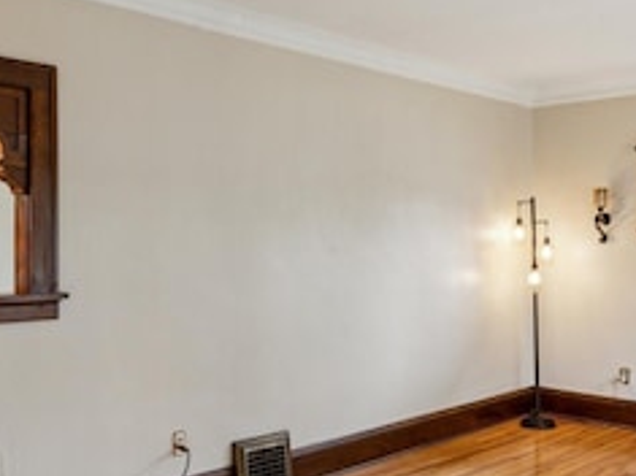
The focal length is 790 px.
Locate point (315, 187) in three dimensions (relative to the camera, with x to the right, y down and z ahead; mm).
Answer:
(-8, -304, 4799)

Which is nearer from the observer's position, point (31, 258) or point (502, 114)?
point (31, 258)

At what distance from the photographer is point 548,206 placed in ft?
21.2

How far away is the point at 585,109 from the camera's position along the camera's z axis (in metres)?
6.26

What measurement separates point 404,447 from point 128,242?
100 inches

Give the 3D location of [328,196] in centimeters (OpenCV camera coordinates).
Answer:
(8, -26, 488)

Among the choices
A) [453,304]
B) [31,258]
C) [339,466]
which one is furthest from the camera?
[453,304]

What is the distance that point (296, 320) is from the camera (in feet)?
15.4

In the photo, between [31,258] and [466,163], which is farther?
[466,163]

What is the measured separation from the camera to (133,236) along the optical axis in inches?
153

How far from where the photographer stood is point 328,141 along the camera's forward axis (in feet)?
16.0

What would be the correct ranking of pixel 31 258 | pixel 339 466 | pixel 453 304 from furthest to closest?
1. pixel 453 304
2. pixel 339 466
3. pixel 31 258

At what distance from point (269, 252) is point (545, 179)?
297 centimetres

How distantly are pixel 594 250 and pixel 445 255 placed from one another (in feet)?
4.40

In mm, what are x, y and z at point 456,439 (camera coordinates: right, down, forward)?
(1018, 1474, 5694)

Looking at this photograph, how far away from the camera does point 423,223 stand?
5.54 meters

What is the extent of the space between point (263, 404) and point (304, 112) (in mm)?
1740

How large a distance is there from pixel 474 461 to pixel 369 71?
2663 mm

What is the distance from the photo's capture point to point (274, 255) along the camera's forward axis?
457 centimetres

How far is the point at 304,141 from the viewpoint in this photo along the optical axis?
4.74 metres

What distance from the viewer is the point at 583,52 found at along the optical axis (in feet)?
17.1

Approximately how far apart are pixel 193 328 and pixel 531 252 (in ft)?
11.1

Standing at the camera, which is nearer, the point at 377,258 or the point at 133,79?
the point at 133,79
